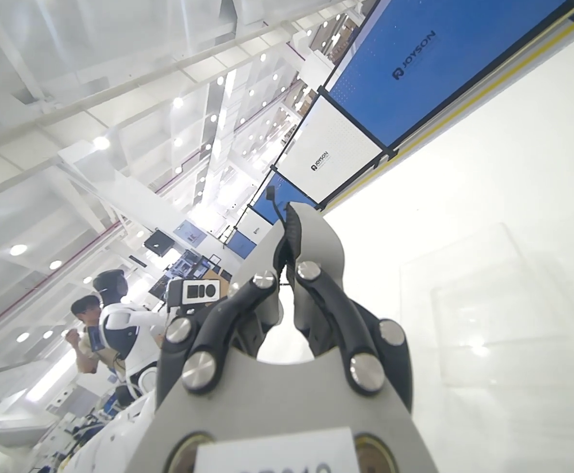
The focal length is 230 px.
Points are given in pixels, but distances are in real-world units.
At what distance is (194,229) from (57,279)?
4.547 metres

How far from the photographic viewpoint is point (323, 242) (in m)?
0.108

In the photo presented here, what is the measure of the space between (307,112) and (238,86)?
5317mm

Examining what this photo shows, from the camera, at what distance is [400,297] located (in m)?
0.267

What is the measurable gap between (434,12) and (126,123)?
5480 millimetres

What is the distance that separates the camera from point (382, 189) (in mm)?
483

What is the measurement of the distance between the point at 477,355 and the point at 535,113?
311 millimetres

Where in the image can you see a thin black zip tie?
(271, 194)

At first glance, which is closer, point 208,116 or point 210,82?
point 210,82

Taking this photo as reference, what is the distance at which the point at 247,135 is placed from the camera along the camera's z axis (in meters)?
7.343

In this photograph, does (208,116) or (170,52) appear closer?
(170,52)

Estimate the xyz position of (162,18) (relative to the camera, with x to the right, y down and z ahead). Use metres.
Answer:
(-2.656, -4.699, 4.363)

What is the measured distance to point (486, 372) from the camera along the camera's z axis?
0.157m

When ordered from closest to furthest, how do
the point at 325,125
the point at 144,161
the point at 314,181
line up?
the point at 325,125 → the point at 314,181 → the point at 144,161

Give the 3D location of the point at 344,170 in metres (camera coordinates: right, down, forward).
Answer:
(0.710, -0.796, 2.523)

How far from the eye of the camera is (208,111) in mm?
6411

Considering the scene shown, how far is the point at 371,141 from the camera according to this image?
2.176m

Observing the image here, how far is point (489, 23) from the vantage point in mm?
1319
